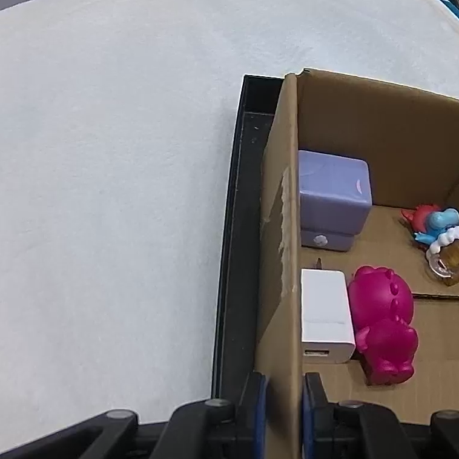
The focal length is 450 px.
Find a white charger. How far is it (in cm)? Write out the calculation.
Pixel: (325, 313)
Edges: (327, 270), (328, 360)
Span in pixels = sqrt((328 - 327)^2 + (360 - 270)^2) = 90 px
Physical span: about 4.9 cm
Distance = focal length * physical span / span in pixels = 450 * 4.9 / 90 = 24.5 cm
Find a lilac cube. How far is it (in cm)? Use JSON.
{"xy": [335, 198], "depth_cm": 23.7}
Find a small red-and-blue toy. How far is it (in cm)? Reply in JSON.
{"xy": [432, 223], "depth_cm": 27.0}
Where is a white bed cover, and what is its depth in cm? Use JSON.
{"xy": [17, 205], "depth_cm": 25.8}
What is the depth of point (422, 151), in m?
0.259
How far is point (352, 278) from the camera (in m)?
0.265
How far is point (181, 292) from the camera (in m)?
0.253
